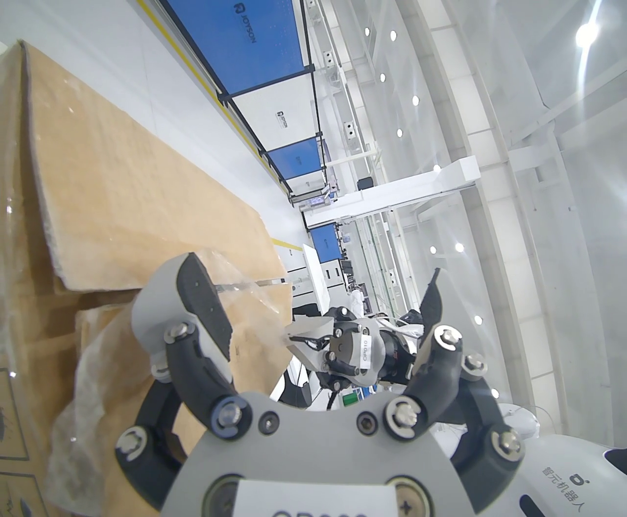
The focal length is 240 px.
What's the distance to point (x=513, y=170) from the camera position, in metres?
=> 4.255 metres
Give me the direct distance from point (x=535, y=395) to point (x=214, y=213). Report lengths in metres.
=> 6.810 metres
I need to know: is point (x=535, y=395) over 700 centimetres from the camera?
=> no
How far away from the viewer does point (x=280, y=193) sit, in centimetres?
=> 469.8 centimetres
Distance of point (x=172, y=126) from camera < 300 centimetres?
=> yes
